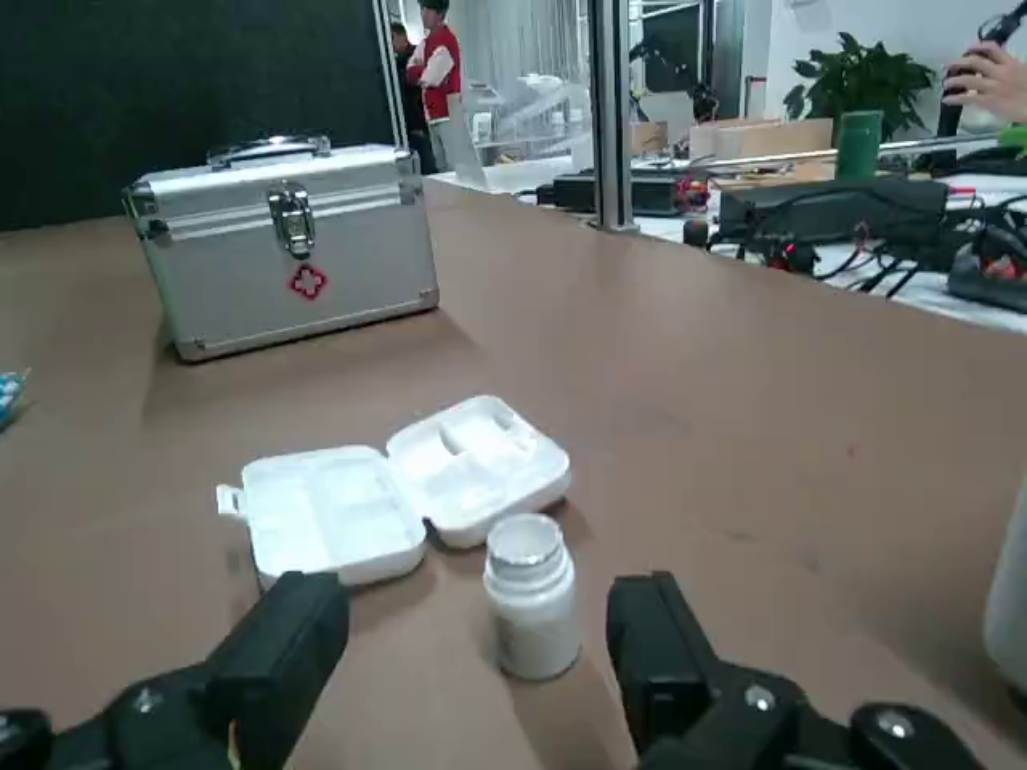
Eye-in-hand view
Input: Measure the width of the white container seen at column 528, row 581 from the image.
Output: 2.9 centimetres.
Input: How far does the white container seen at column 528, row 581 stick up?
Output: 5.4 centimetres.
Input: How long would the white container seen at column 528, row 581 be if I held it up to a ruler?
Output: 6.0 centimetres.
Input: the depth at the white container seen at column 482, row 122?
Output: 152.4 centimetres.
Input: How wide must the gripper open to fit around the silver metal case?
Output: 23.9 centimetres.
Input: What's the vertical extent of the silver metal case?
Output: 16.5 centimetres.
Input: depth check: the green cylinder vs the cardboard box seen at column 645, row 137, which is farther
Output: The cardboard box.
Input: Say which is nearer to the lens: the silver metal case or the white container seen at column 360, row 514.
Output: The white container.
